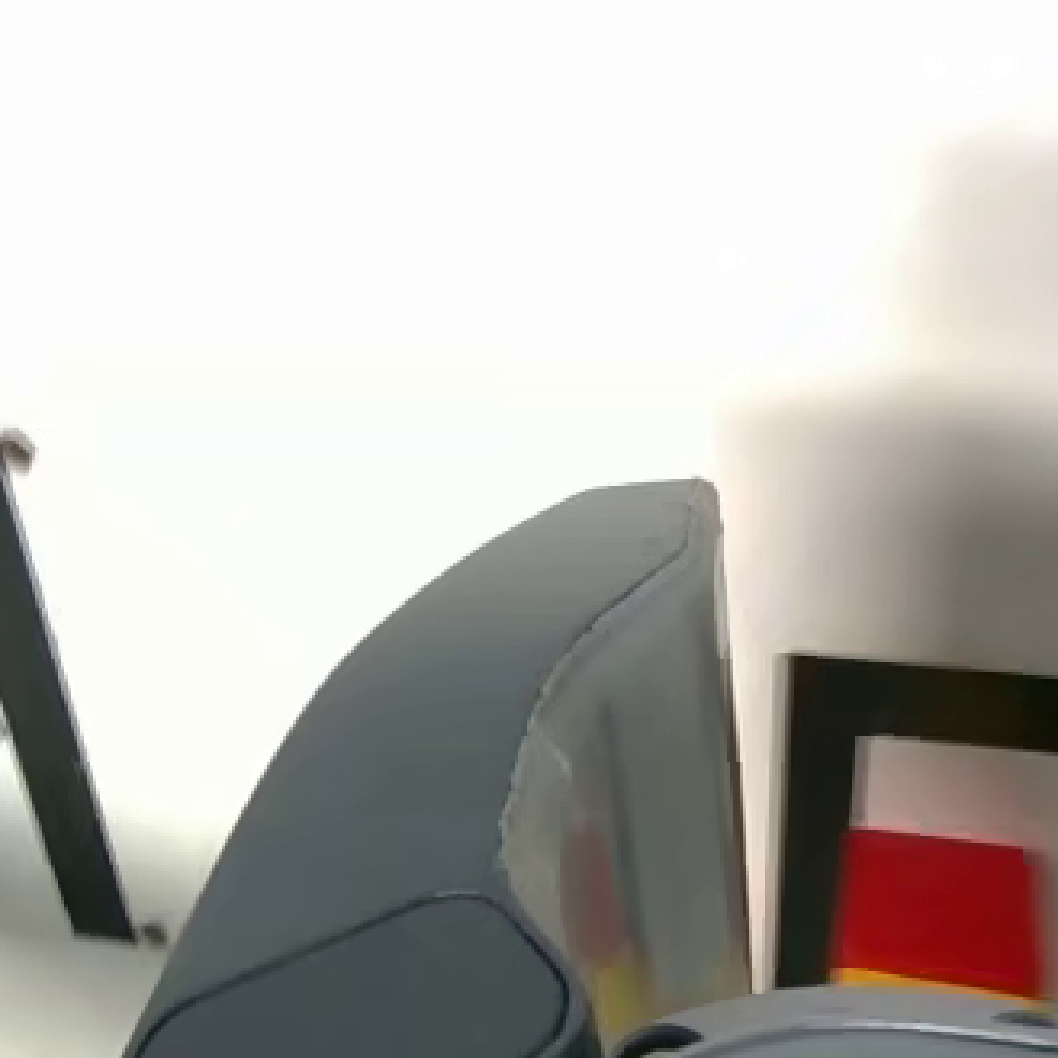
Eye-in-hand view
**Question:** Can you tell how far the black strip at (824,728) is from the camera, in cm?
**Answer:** 26.4 cm.

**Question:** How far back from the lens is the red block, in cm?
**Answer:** 25.8 cm.

